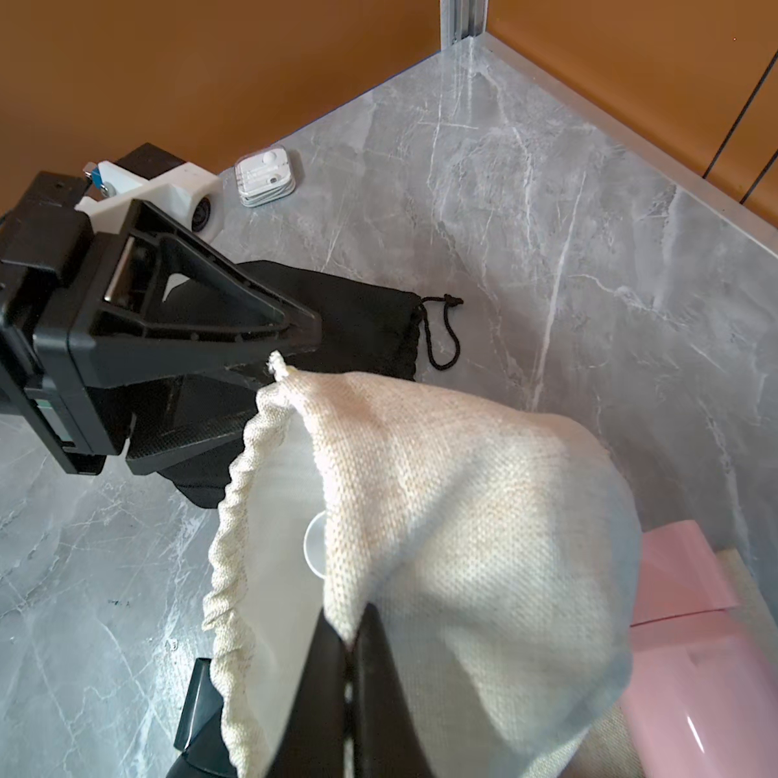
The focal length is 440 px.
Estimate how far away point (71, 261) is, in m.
0.135
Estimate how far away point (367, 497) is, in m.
0.089
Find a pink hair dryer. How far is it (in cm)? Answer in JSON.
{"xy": [707, 706], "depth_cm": 17.7}
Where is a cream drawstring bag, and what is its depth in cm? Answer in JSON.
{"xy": [482, 530], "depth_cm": 9.8}
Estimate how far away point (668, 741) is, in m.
0.181
